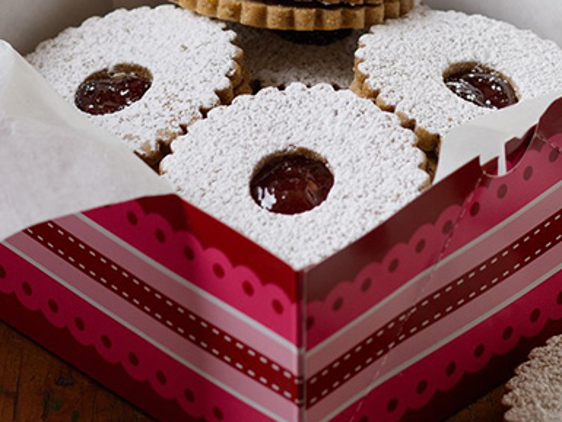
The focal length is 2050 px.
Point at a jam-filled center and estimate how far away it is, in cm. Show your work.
Location: (291, 183)
Endpoints: (248, 189), (333, 177)
Span in the image = √((333 - 248)² + (189 - 177)²) = 86 px
Real span ≈ 2.0 cm
Distance from the camera = focal length × real span / span in the image = 2050 × 2.0 / 86 = 47.7 cm
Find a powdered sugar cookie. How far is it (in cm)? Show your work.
Location: (298, 168)
Endpoints: (161, 165), (426, 174)
Span in the image = √((426 - 161)² + (174 - 165)²) = 265 px
Real span ≈ 6.4 cm
Distance from the camera = focal length × real span / span in the image = 2050 × 6.4 / 265 = 49.5 cm
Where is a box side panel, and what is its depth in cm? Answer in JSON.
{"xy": [537, 243], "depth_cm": 49.0}
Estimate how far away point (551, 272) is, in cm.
50.1
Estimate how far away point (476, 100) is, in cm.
54.0
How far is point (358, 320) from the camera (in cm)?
44.7
